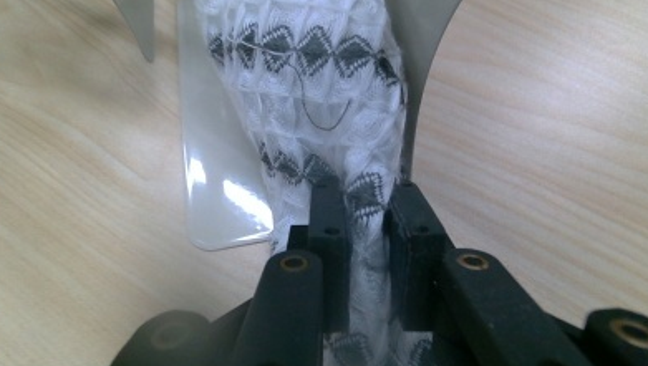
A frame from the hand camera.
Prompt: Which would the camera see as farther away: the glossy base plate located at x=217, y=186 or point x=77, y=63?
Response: point x=77, y=63

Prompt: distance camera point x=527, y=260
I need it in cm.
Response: 13.5

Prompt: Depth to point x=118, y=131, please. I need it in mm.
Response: 152

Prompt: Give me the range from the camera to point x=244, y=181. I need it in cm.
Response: 14.4

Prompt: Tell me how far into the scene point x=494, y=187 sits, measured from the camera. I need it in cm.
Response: 14.7

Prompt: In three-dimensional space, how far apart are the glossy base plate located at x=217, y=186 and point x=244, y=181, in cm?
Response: 1.0

